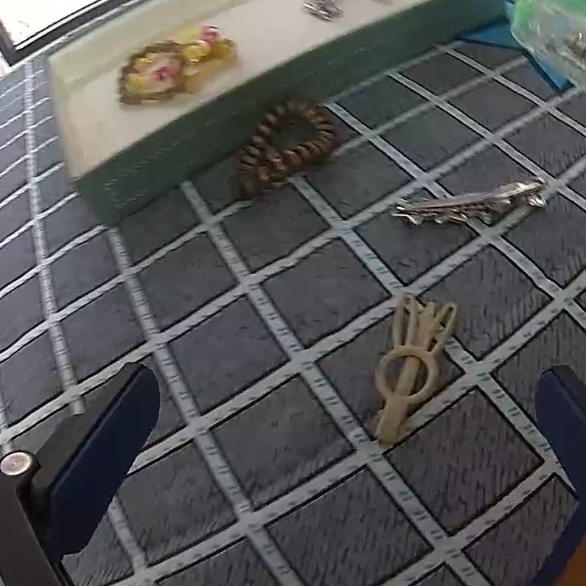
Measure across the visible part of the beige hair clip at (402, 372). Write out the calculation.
Actual span ~ 2.0 cm
Endpoints: (376, 367), (443, 381)
Span in the image = sqrt((443 - 376)**2 + (381 - 367)**2) = 68 px
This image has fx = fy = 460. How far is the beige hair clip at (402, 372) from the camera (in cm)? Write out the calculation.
Distance from the camera = focal length * actual span / span in the image = 460 * 2.0 / 68 = 13.5 cm
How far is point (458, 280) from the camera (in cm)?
14.4
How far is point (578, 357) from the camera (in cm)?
12.1
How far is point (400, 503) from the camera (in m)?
0.104
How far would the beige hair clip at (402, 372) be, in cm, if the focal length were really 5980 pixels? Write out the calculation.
Distance from the camera = focal length * actual span / span in the image = 5980 * 2.0 / 68 = 175.9 cm
